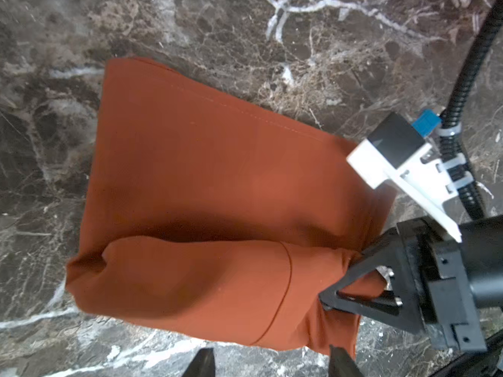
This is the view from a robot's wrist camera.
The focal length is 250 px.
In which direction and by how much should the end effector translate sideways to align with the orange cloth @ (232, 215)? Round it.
3 centimeters left.
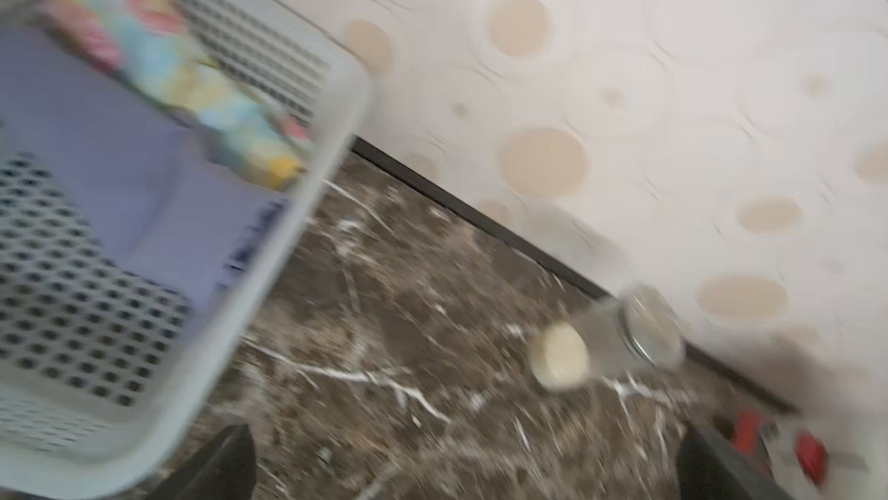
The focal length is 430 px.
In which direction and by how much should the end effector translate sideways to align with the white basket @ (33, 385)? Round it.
29 centimeters left.
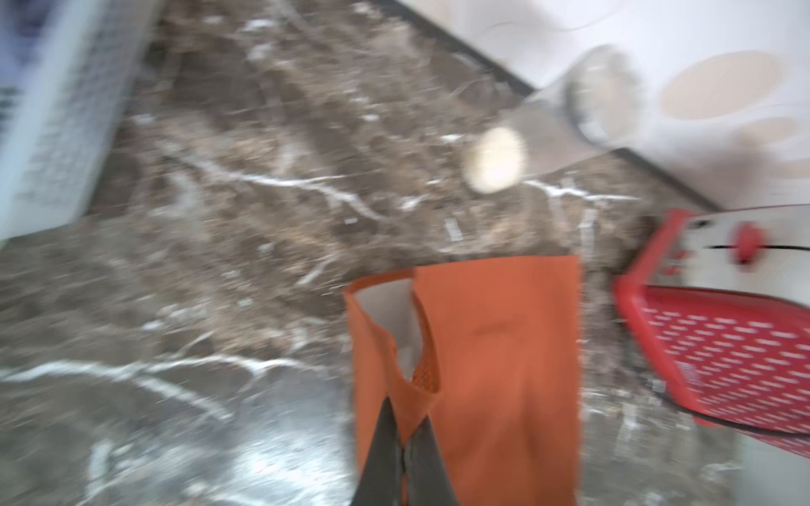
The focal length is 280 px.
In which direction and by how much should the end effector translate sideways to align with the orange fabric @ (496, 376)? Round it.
11 centimeters right.
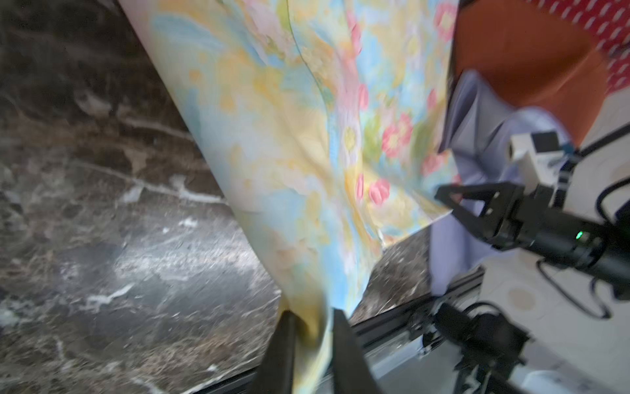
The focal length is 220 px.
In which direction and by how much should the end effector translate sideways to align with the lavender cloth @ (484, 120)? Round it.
28 centimeters right.
